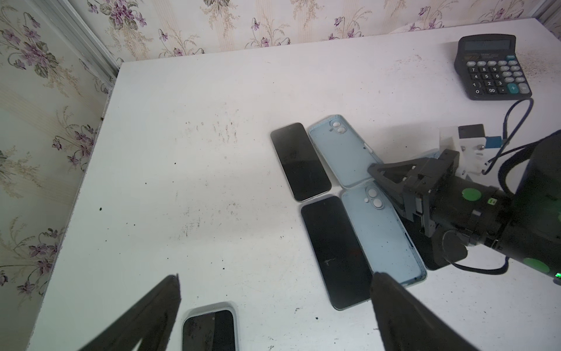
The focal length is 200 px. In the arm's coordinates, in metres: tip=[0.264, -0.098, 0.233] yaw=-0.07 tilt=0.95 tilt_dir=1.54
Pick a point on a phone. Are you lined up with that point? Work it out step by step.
Phone: pixel (306, 176)
Spot straight below the gripper: (283, 284)
Gap right in the picture ≈ 0.046 m
Gap up in the picture ≈ 0.162 m
Picture right, in the arm's axes = (cos(yaw), sin(yaw)) = (cos(-0.07), sin(-0.07)) = (0.998, -0.070)
Picture up, in the arm's axes = (-sin(yaw), cos(yaw)) = (0.070, 0.998)
Move = gap right × picture right + gap up × picture up = 0.046 × (0.998, -0.070) + 0.162 × (0.070, 0.998) = (0.057, 0.158) m
Target = tip + move = (0.264, -0.098) + (0.057, 0.158) = (0.321, 0.060) m
Length of the move = √(0.057² + 0.158²) = 0.168 m
Lined up (within 0.02 m)? 0.168 ≥ 0.02, so no
